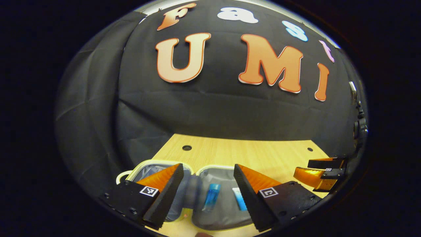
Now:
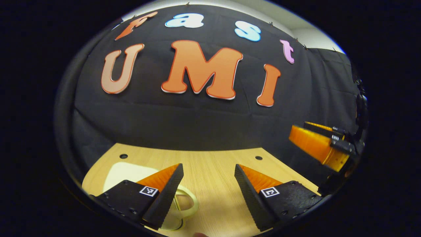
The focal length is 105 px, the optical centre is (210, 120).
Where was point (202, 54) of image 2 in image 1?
[272, 49]
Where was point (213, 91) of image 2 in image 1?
[284, 84]
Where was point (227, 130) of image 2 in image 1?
[290, 122]
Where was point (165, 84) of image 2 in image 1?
[242, 75]
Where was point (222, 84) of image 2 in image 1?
[291, 78]
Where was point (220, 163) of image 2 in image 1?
[281, 153]
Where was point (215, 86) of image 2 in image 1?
[286, 80]
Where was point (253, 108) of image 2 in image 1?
[312, 102]
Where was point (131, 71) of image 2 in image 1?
[202, 60]
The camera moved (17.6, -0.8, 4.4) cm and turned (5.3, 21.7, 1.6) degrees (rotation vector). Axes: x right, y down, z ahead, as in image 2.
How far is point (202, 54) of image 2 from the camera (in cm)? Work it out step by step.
Same point in image 1: (272, 49)
Lens distortion: too large to triangulate
Depth ~ 40.1 cm
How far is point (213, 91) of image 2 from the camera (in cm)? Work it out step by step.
Same point in image 1: (284, 84)
Lens distortion: too large to triangulate
Depth ~ 49.9 cm
